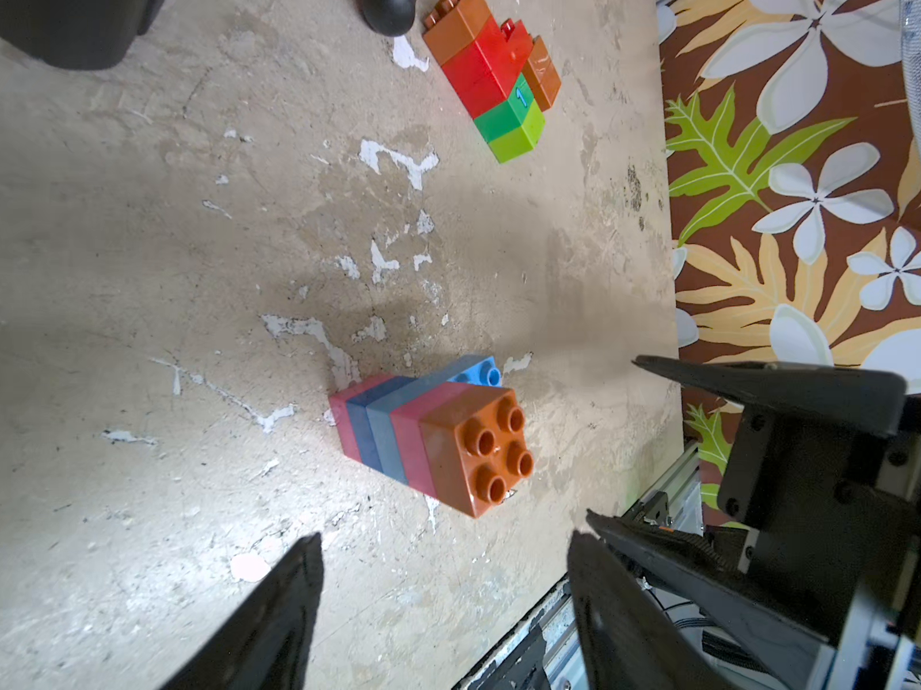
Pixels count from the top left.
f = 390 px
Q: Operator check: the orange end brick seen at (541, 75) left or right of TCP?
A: Right
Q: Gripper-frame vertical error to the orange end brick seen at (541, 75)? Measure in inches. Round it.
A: 5 in up
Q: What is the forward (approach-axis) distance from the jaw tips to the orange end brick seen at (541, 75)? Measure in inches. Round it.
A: 11 in
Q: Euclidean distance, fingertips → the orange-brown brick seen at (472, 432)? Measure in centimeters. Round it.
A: 4 cm
